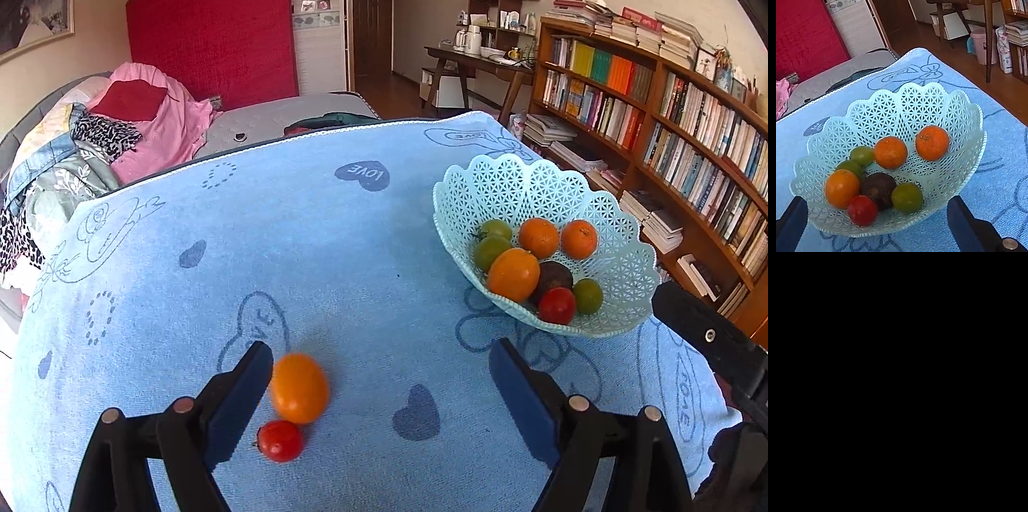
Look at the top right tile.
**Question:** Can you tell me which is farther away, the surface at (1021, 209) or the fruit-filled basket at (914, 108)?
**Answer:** the fruit-filled basket at (914, 108)

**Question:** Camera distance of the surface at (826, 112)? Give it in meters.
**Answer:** 0.463 meters

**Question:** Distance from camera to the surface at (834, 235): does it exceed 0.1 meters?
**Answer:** yes

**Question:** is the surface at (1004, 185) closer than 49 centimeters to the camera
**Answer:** yes

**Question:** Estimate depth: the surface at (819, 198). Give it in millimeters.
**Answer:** 221 millimeters

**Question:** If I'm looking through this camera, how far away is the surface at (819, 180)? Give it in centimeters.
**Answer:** 24.9 centimeters

